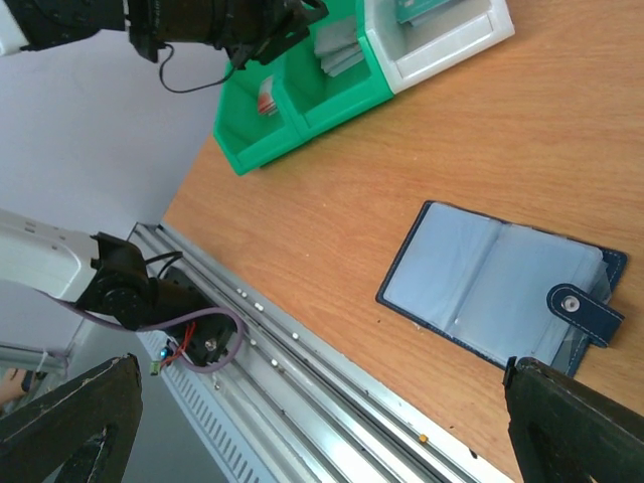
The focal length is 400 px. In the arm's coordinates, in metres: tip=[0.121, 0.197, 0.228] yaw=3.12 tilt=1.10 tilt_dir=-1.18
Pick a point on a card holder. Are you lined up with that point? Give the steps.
Card holder: at (473, 277)
Spot straight below the gripper: (537, 427)
Gap right in the image ~ -0.018 m
Gap up in the image ~ 0.105 m
Image right, in the arm's axes = (cos(yaw), sin(yaw)) = (cos(3.12), sin(3.12)) = (-1.000, 0.022)
Image up, in the arm's axes = (-sin(yaw), cos(yaw)) = (-0.022, -1.000)
Move = gap right * image right + gap up * image up = -0.018 * (-1.000, 0.022) + 0.105 * (-0.022, -1.000) = (0.016, -0.105) m
New position = tip + move = (0.121, 0.197) + (0.016, -0.105) = (0.137, 0.092) m
Length of the move = sqrt(0.016**2 + (-0.105)**2) = 0.106 m
Lined up (within 0.02 m)? 0.106 >= 0.02, so no
